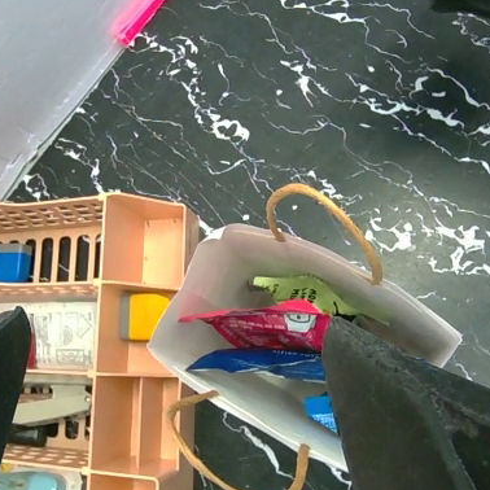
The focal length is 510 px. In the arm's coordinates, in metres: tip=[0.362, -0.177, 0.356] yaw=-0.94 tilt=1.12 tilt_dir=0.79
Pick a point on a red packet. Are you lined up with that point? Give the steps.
Red packet: at (293, 324)
Spot straight below the gripper: (268, 351)
Offset right in the picture: about 0.016 m
Offset up in the picture: about 0.015 m
Picture right, in the arm's axes = (cos(yaw), sin(yaw)) = (cos(-0.94), sin(-0.94)) = (0.590, -0.808)
Picture up, in the arm's axes = (-sin(yaw), cos(yaw)) = (0.808, 0.590)
Move = offset right * picture right + offset up * picture up = 0.016 * (0.590, -0.808) + 0.015 * (0.808, 0.590) = (0.022, -0.004) m
New position = tip + move = (0.362, -0.177) + (0.022, -0.004) = (0.384, -0.181) m
Distance to move = sqrt(0.022^2 + (-0.004)^2) = 0.022 m
Lined up (within 0.02 m)? 0.022 >= 0.02, so no
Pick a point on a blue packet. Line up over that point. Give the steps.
Blue packet: at (298, 366)
Spot straight below the gripper: (268, 351)
Offset right in the picture: about 0.019 m
Offset up in the picture: about -0.009 m
Picture right, in the arm's axes = (cos(yaw), sin(yaw)) = (cos(-0.94), sin(-0.94)) = (0.590, -0.808)
Picture up, in the arm's axes = (-sin(yaw), cos(yaw)) = (0.808, 0.590)
Move = offset right * picture right + offset up * picture up = 0.019 * (0.590, -0.808) + (-0.009) * (0.808, 0.590) = (0.004, -0.021) m
New position = tip + move = (0.362, -0.177) + (0.004, -0.021) = (0.366, -0.198) m
Distance to move = sqrt(0.004^2 + (-0.021)^2) = 0.021 m
Lined up already (within 0.02 m)? 0.021 >= 0.02, so no
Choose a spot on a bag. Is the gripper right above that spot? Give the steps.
Bag: at (237, 253)
Spot straight below the gripper: (268, 351)
Offset right in the picture: about -0.016 m
Offset up in the picture: about 0.061 m
Picture right, in the arm's axes = (cos(yaw), sin(yaw)) = (cos(-0.94), sin(-0.94)) = (0.590, -0.808)
Picture up, in the arm's axes = (-sin(yaw), cos(yaw)) = (0.808, 0.590)
Move = offset right * picture right + offset up * picture up = -0.016 * (0.590, -0.808) + 0.061 * (0.808, 0.590) = (0.040, 0.049) m
New position = tip + move = (0.362, -0.177) + (0.040, 0.049) = (0.402, -0.128) m
Distance to move = sqrt(0.040^2 + 0.049^2) = 0.063 m
Lined up (within 0.02 m)? 0.063 >= 0.02, so no
